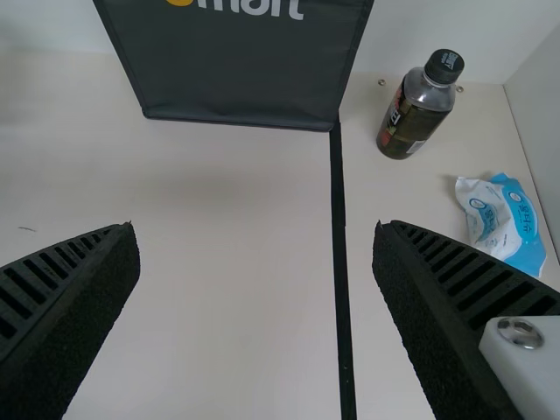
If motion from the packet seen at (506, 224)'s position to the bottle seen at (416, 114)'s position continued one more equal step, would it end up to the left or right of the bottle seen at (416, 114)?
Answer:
left
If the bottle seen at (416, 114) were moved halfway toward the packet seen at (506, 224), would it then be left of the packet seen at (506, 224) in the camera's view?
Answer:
yes
